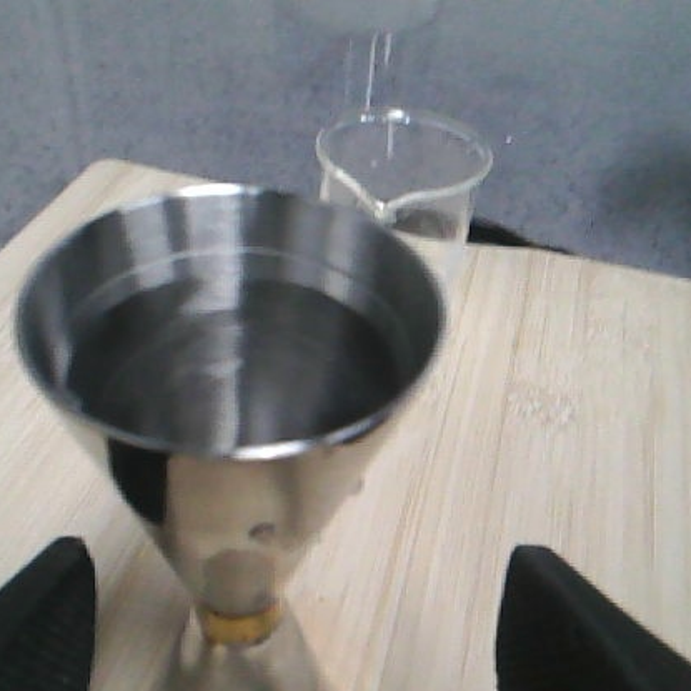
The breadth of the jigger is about 1.9 inches.
